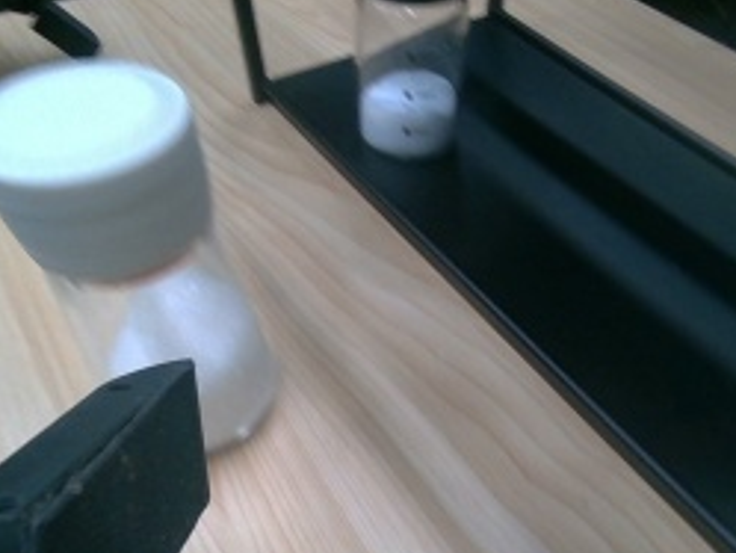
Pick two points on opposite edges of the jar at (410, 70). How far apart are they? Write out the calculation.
True size ≈ 5.3 cm
Edges: (359, 70), (459, 70)
Size in the image = 459 - 359 = 100 px
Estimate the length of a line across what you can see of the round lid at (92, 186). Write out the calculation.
True size ≈ 6.1 cm
Edges: (52, 65), (123, 278)
Size in the image = √((123 - 52)² + (278 - 65)²) = 225 px
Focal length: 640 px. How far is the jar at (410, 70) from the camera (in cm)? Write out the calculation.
Depth = focal length × true size / size in the image = 640 × 5.3 / 100 = 33.9 cm
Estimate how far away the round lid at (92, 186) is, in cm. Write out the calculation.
Depth = focal length × true size / size in the image = 640 × 6.1 / 225 = 17.4 cm
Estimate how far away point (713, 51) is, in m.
0.496
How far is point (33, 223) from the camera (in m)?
0.161
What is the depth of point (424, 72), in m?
0.331
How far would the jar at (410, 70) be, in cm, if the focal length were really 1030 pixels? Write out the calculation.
Depth = focal length × true size / size in the image = 1030 × 5.3 / 100 = 54.6 cm
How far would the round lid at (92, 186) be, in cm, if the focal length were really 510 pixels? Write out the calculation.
Depth = focal length × true size / size in the image = 510 × 6.1 / 225 = 13.8 cm
